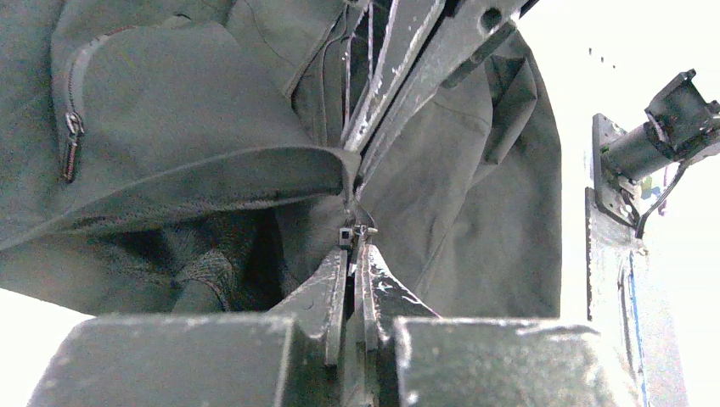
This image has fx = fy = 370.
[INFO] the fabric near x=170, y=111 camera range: 199 millimeters.
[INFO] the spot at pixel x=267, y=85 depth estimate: 225 millimeters.
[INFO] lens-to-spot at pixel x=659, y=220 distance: 495 millimeters.
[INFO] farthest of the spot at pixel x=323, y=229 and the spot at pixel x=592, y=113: The spot at pixel x=592, y=113.
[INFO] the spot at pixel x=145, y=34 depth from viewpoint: 214 millimeters.
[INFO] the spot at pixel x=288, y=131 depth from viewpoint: 216 millimeters.
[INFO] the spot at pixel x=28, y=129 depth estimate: 216 millimeters.
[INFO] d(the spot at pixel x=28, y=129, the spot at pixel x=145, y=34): 91 millimeters.
